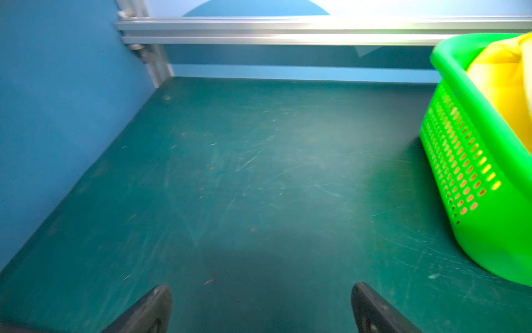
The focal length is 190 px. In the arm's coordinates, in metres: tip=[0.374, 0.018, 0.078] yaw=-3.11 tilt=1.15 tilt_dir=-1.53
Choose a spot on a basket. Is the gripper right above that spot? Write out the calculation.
Basket: at (479, 157)
Where the gripper would land: (267, 299)
Offset right in the picture ≈ 0.176 m
Offset up in the picture ≈ 0.083 m
Picture right, in the arm's axes = (cos(yaw), sin(yaw)) = (cos(-3.11), sin(-3.11)) = (-1.000, -0.032)
Picture up, in the arm's axes = (-sin(yaw), cos(yaw)) = (0.032, -1.000)
Move = offset right × picture right + offset up × picture up = 0.176 × (-1.000, -0.032) + 0.083 × (0.032, -1.000) = (-0.173, -0.089) m
Goal = tip + move = (0.374, 0.018) + (-0.173, -0.089) = (0.201, -0.071) m
Length of the move = √((-0.173)² + (-0.089)²) = 0.195 m
Lined up (within 0.02 m)? 0.195 ≥ 0.02, so no
